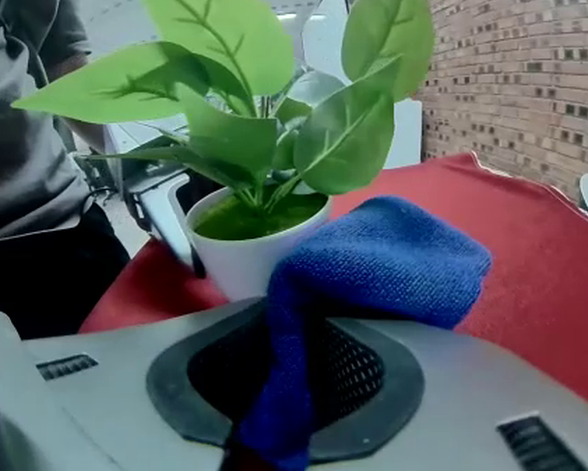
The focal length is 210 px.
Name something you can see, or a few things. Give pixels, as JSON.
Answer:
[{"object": "soft blue cloth", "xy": [384, 260]}]

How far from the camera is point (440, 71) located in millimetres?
1198

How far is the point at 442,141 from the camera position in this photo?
1.51 m

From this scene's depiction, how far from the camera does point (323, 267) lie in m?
0.09

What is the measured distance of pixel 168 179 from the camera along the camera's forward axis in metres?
0.18

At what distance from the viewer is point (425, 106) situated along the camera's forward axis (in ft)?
5.09

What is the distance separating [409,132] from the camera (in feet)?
5.36

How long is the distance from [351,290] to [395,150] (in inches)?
82.76

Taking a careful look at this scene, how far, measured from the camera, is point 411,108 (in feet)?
4.91

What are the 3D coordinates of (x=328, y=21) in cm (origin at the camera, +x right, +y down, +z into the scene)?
(31.0, -171.8, 116.6)

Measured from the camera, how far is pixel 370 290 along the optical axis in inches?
3.19

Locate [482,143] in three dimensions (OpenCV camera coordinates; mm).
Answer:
(1345, -575, 1104)
